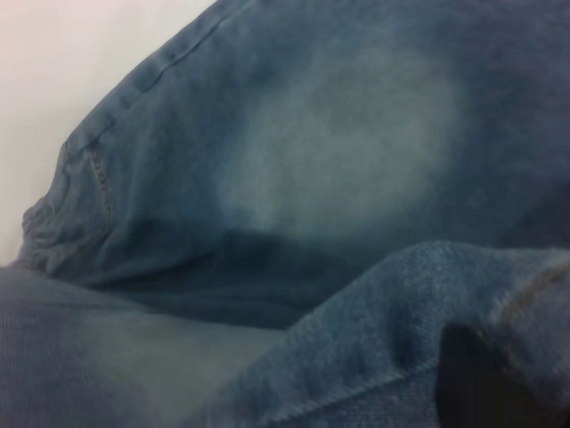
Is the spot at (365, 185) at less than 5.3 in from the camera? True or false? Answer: false
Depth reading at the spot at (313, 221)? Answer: 11.6 in
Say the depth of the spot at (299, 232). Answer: 11.7 in
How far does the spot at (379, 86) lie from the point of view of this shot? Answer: 11.1 in
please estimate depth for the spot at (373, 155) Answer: 10.9 in
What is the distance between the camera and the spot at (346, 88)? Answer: 11.4 in
